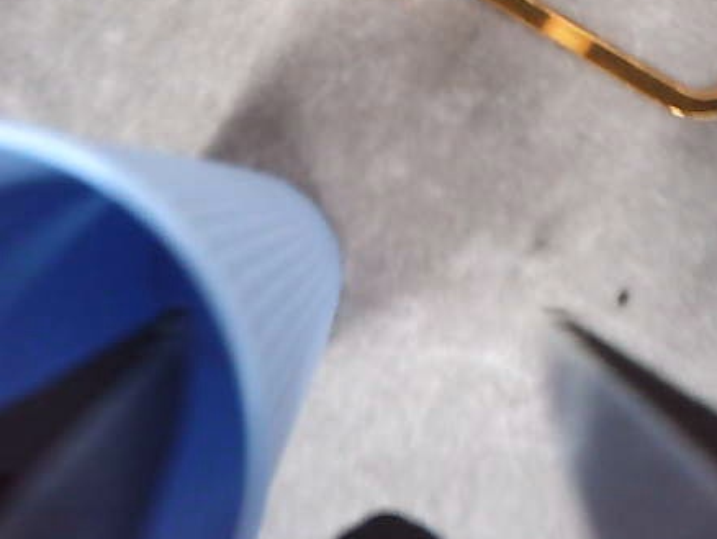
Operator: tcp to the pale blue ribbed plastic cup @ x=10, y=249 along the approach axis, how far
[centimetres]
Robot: 2.3
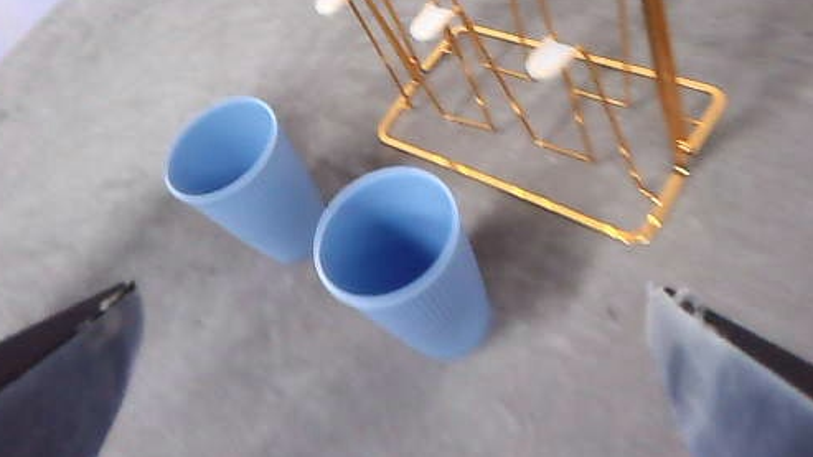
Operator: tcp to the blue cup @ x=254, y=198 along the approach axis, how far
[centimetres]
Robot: 31.7
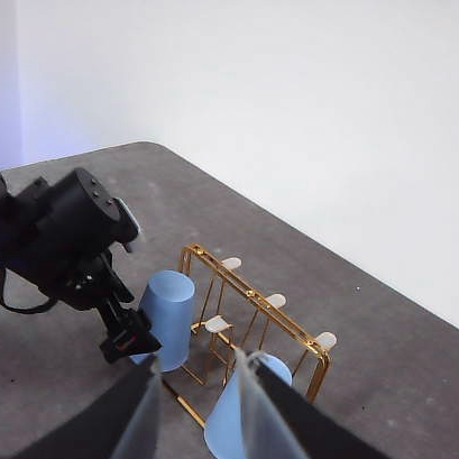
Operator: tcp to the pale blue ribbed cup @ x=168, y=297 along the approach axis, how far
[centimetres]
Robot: 37.5
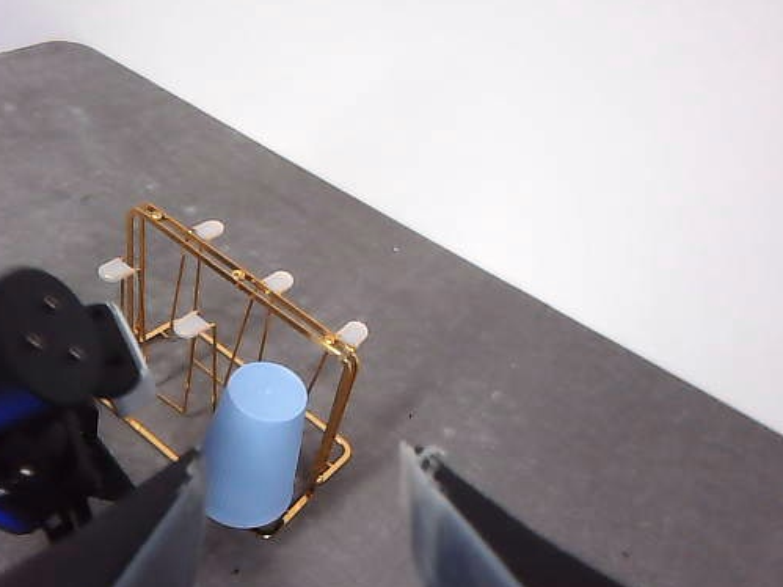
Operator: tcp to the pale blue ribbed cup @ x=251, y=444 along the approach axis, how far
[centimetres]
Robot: 30.0
